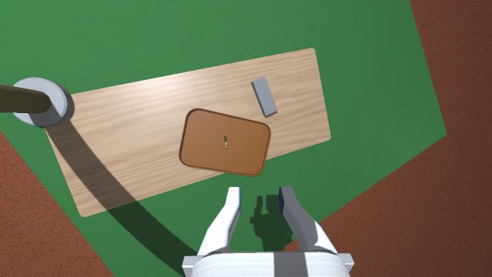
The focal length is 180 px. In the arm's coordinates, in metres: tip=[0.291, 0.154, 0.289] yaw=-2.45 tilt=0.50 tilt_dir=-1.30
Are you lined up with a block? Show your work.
Block: pixel (264, 96)
Where the gripper would land: (223, 147)
Error right in the image ≈ 0.099 m
Error up in the image ≈ 0.122 m
Image right, in the arm's axes = (cos(yaw), sin(yaw)) = (cos(-2.45), sin(-2.45)) = (-0.770, -0.638)
Image up, in the arm's axes = (-sin(yaw), cos(yaw)) = (0.638, -0.770)
Move = error right × image right + error up × image up = 0.099 × (-0.770, -0.638) + 0.122 × (0.638, -0.770) = (0.002, -0.157) m
Goal = tip + move = (0.291, 0.154) + (0.002, -0.157) = (0.293, -0.003) m
Length of the move = √(0.002² + (-0.157)²) = 0.157 m
Lined up (within 0.02 m)? 0.157 ≥ 0.02, so no
